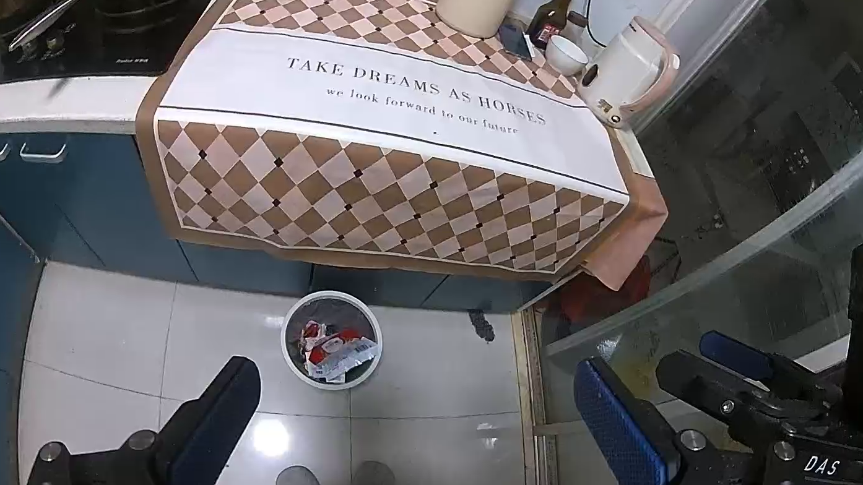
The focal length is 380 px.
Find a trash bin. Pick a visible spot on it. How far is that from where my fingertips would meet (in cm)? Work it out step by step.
Where the fingertips would meet: at (414, 347), depth: about 13.1 cm
Trash bin: at (295, 360), depth: about 92.3 cm
Forward = object depth - fingertip depth = 92.3 - 13.1 = 79.2 cm
Right of the fingertips: about -30.8 cm
Down from the fingertips: about 25.6 cm
Straight-line distance = sqrt(forward^2 + right^2 + down^2) = sqrt(79.2^2 + (-30.8)^2 + 25.6^2) = 88.8 cm
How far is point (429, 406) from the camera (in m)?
1.168
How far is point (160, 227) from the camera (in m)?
0.730
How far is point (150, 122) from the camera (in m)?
0.445
